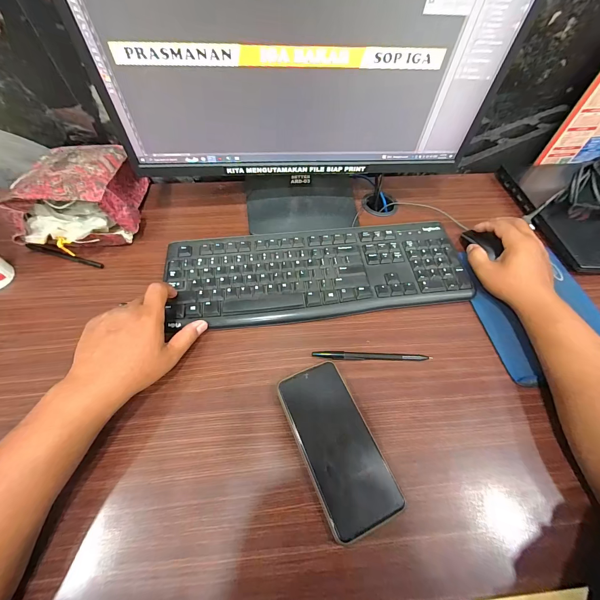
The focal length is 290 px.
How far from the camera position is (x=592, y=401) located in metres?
0.293

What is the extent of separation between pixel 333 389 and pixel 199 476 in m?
0.169

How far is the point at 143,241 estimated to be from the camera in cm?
46.5

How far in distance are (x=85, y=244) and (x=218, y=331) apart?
26.8cm

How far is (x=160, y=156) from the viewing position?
1.354ft

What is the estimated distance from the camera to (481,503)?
291 millimetres

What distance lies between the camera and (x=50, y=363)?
0.370 meters

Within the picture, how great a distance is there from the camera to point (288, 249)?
0.434m

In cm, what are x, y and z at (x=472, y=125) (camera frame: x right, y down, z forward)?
(24.8, -25.2, 41.0)

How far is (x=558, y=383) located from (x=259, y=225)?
1.475 ft

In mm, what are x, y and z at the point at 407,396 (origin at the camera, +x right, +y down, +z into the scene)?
(130, 116, 344)

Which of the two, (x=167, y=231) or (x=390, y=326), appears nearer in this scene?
(x=390, y=326)

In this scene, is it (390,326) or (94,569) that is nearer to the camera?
(94,569)

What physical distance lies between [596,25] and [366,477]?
69.8 centimetres

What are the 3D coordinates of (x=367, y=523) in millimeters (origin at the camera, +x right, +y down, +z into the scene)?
(64, 213, 272)

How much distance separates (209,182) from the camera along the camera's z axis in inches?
21.59

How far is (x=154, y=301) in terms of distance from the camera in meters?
0.327

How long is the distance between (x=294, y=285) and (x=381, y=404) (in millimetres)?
189

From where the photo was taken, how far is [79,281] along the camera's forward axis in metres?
0.418

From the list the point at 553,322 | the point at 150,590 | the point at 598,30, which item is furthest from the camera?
the point at 598,30

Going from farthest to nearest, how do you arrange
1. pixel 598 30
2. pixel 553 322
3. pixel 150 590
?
pixel 598 30, pixel 553 322, pixel 150 590

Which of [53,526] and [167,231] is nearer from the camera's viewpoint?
[53,526]

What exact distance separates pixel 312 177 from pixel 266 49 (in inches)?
8.31
